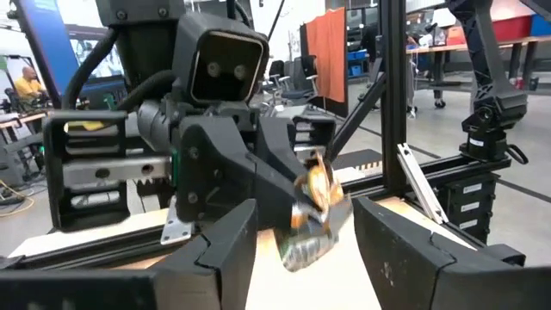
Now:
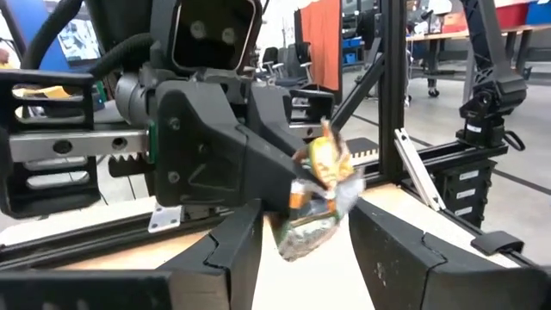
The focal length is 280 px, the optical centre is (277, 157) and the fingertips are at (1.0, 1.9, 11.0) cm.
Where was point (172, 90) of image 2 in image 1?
[193, 125]
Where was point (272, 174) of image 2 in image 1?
[276, 197]
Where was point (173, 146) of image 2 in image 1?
[192, 171]
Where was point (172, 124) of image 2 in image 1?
[192, 153]
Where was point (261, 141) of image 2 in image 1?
[267, 168]
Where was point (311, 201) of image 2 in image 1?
[308, 221]
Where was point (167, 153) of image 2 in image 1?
[186, 177]
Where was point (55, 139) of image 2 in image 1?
[97, 167]
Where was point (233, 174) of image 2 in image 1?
[243, 196]
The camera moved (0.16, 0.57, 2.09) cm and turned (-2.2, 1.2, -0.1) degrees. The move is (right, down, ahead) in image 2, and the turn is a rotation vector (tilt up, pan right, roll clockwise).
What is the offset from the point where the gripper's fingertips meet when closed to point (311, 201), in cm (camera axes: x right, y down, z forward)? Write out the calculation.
Match in image 1: (308, 221)
Lens distortion: small
Corrected for the turn = (308, 221) rotated by (2.2, -1.2, 0.1) degrees = (302, 210)
Parallax in x = 302 - 311 = -9 px, too small to triangulate
Depth by eye ≈ 10.0 cm
Right of the camera = (x - centre x) * depth / focal length = (311 - 277) * 10.0 / 280 = 1.2 cm
Down from the camera = (y - centre y) * depth / focal length = (201 - 157) * 10.0 / 280 = 1.6 cm
Offset = (right, down, depth) - fingertips = (1.2, 1.6, 10.0) - (1.0, 1.9, 11.0) = (0.2, -0.3, -1.0) cm
Would closing now pinch that exact spot? yes
